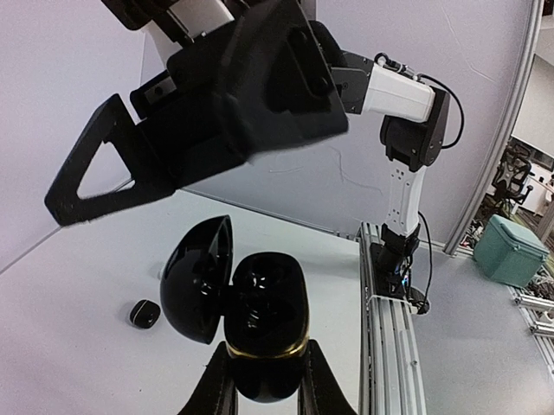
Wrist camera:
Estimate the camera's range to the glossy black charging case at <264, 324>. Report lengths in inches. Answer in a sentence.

The camera sees the glossy black charging case at <264, 324> at a depth of 2.9in.

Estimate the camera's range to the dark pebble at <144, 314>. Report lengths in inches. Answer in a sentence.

The camera sees the dark pebble at <144, 314> at a depth of 17.1in.

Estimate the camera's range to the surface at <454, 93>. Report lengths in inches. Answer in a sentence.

The camera sees the surface at <454, 93> at a depth of 24.9in.

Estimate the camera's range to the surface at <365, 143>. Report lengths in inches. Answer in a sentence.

The camera sees the surface at <365, 143> at a depth of 29.4in.

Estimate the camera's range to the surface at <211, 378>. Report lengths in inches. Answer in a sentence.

The camera sees the surface at <211, 378> at a depth of 2.7in.

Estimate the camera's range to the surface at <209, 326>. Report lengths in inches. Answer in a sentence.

The camera sees the surface at <209, 326> at a depth of 3.1in.

